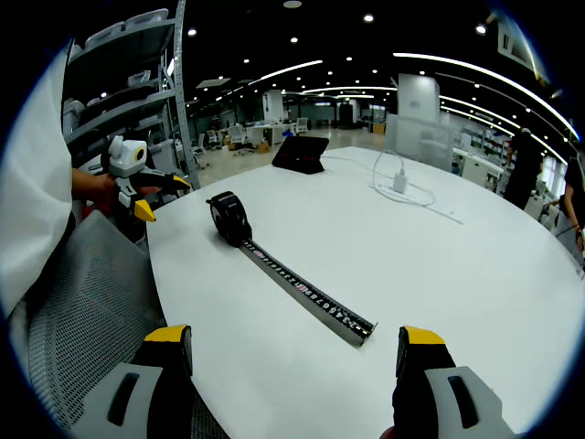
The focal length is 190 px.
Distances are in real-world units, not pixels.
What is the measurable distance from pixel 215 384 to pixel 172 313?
0.118 m

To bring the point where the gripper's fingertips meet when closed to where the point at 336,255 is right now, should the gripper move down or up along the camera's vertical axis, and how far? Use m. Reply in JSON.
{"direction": "up", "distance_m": 0.026}

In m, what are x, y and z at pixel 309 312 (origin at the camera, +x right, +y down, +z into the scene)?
(0.017, 0.094, 0.216)

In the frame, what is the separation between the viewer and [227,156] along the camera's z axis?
3.735 meters

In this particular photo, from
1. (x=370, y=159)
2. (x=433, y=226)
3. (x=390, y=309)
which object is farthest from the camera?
(x=370, y=159)

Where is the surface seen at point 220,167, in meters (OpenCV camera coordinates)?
(-1.304, -1.141, 3.097)

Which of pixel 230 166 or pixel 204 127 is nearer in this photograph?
pixel 230 166

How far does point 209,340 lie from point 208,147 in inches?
216.88

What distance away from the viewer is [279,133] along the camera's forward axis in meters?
4.054

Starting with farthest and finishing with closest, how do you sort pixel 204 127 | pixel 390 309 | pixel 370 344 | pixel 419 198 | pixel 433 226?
1. pixel 204 127
2. pixel 419 198
3. pixel 433 226
4. pixel 390 309
5. pixel 370 344

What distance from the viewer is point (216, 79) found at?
321.6 cm

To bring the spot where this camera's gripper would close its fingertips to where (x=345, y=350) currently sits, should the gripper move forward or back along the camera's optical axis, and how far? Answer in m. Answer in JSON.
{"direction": "forward", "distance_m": 0.047}

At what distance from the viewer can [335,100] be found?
4954mm

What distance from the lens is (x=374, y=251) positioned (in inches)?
11.81

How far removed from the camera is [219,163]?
11.094 ft

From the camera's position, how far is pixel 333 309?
0.205m

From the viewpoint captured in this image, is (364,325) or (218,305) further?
(218,305)

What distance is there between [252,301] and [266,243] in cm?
11.7

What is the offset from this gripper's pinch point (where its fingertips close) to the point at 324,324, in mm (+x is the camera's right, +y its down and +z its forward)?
(30, 42, 76)

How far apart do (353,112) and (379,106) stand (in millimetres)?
883

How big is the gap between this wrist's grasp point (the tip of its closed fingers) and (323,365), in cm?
8.4

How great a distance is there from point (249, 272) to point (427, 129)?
1193 mm

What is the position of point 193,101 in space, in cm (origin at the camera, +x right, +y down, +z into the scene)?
(-301.5, -388.4, 419.5)

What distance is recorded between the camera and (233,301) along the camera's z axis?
230 millimetres

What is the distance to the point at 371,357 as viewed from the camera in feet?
0.532

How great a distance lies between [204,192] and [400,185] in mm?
587

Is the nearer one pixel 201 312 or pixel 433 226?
pixel 201 312
